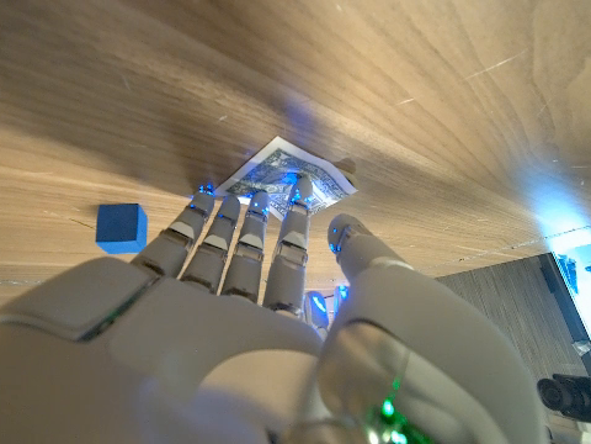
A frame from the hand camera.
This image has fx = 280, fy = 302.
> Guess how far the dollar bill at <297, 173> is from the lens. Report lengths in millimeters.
166
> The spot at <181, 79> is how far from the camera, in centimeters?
10.2
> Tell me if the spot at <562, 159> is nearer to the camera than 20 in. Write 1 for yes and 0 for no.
1
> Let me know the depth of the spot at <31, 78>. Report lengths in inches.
3.5
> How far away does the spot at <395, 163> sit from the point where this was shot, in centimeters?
18.2
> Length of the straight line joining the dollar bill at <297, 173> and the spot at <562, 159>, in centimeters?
18.8
